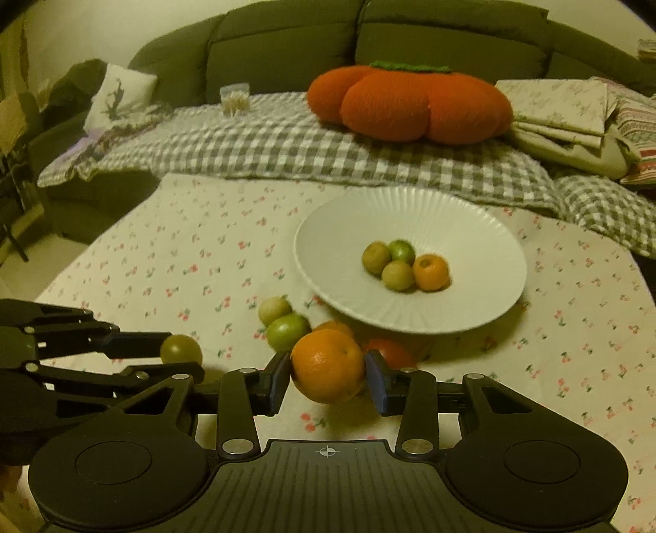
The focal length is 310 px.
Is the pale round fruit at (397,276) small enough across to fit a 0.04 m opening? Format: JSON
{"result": true}
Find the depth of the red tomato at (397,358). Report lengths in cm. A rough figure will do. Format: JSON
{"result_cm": 19}
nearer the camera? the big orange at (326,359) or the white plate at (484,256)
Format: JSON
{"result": "big orange"}
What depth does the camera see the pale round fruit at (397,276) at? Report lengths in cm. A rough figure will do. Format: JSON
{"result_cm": 25}
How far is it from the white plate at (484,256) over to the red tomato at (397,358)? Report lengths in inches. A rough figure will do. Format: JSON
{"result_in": 6}
